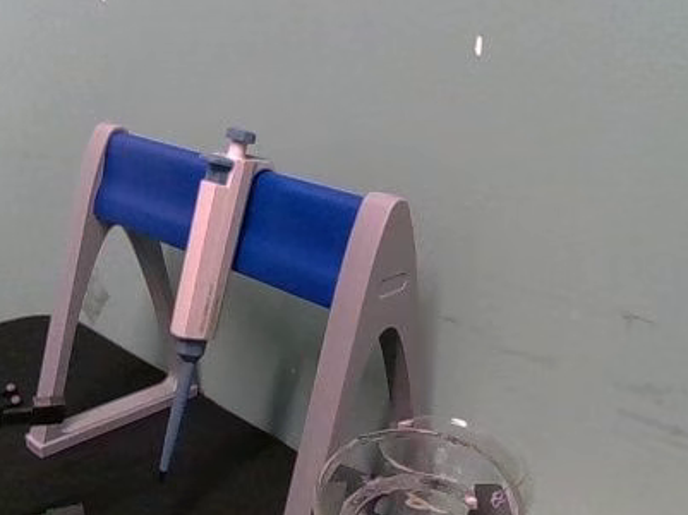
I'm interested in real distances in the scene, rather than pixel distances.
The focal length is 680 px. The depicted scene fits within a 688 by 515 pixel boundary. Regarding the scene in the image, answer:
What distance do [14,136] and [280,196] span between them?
1.910 feet

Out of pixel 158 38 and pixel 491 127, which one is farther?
pixel 158 38

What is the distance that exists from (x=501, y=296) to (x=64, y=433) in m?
0.392

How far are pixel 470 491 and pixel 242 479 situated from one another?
444mm

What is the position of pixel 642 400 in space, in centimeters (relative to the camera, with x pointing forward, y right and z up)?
(39.1, 17.9, -8.6)

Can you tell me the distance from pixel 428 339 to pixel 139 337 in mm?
395

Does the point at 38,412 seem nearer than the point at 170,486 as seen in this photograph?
Yes

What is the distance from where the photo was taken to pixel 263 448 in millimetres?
607

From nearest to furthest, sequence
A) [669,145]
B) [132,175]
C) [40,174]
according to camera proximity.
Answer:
[669,145] → [132,175] → [40,174]

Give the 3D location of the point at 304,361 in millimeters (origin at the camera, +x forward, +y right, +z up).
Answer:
(586, -34, -91)

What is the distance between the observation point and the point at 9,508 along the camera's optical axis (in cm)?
50.4

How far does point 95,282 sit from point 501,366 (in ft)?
1.733

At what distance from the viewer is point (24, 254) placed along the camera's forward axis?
0.914 meters

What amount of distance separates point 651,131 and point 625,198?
1.53 inches

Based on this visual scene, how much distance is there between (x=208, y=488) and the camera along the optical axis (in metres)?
0.546

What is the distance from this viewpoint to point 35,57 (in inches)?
31.12

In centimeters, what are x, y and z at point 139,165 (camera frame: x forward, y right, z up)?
(51.8, -15.2, 6.8)

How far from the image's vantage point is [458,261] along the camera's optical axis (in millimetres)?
461

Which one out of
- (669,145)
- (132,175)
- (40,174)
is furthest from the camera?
(40,174)

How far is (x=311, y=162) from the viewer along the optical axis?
535 mm

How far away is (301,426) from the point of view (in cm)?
60.3

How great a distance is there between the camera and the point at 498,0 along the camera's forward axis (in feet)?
1.344

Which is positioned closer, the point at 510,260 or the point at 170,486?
the point at 510,260
